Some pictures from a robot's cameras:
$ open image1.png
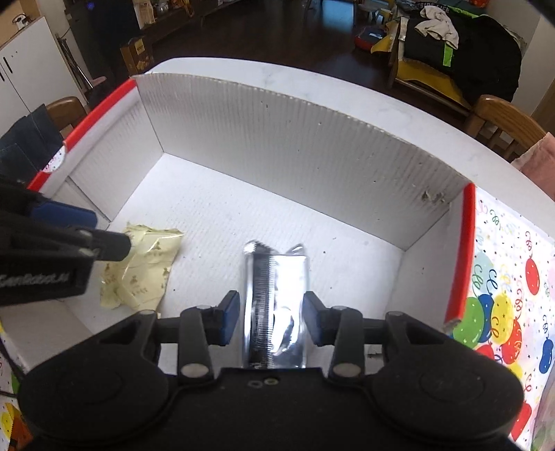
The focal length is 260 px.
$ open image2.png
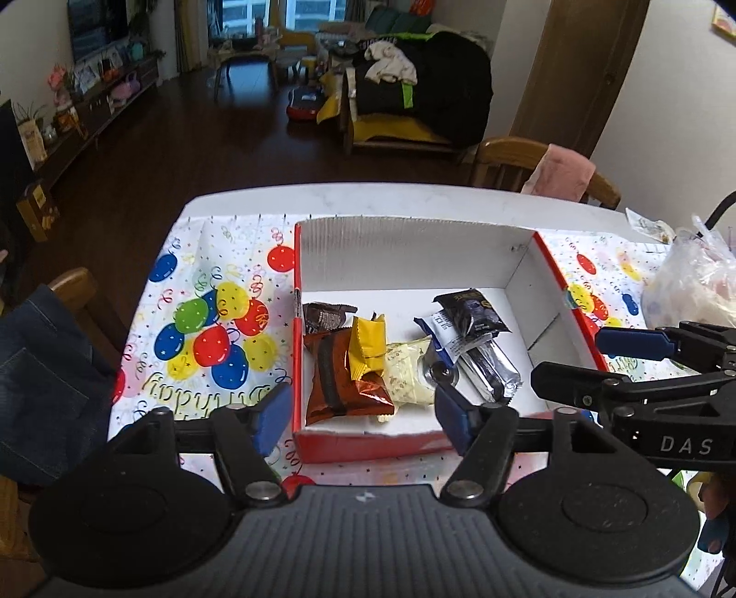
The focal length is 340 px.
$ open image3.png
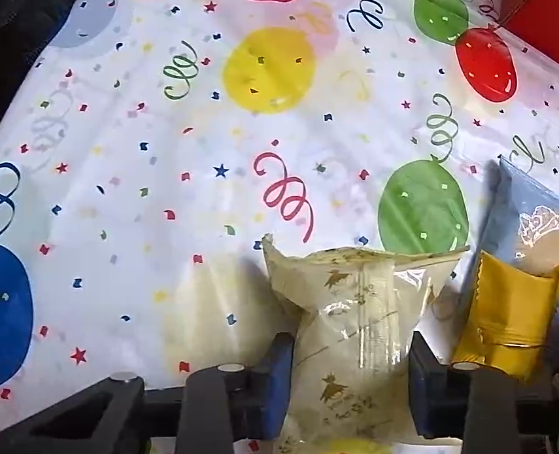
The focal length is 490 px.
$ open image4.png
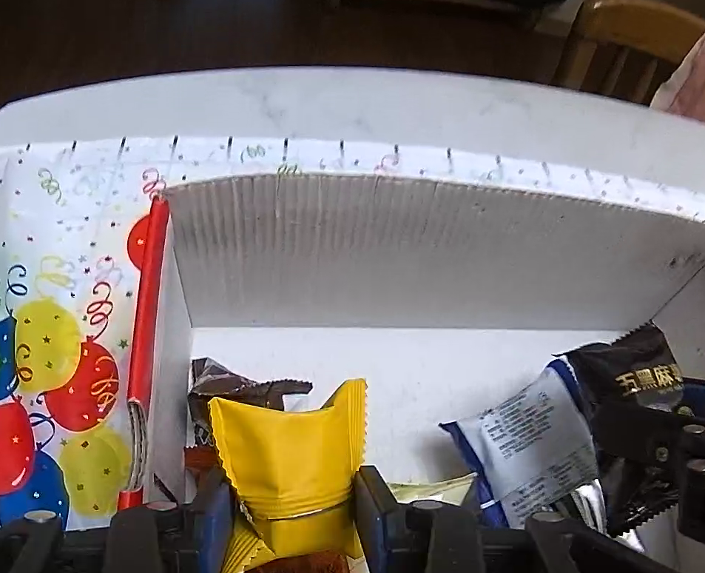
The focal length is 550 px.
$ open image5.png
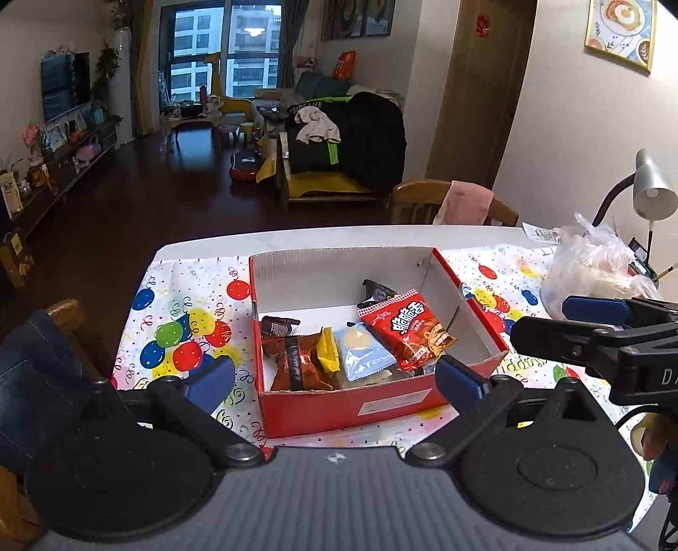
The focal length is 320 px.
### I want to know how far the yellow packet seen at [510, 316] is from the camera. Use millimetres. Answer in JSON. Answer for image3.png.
{"estimate_mm": 172}

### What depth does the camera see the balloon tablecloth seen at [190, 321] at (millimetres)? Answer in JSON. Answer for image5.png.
{"estimate_mm": 440}

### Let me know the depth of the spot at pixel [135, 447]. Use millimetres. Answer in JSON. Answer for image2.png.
{"estimate_mm": 72}

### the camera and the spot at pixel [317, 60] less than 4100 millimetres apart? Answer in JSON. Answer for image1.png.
{"estimate": true}

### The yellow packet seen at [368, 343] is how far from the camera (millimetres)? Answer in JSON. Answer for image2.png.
{"estimate_mm": 288}

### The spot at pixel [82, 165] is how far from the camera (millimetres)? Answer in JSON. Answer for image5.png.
{"estimate_mm": 2414}

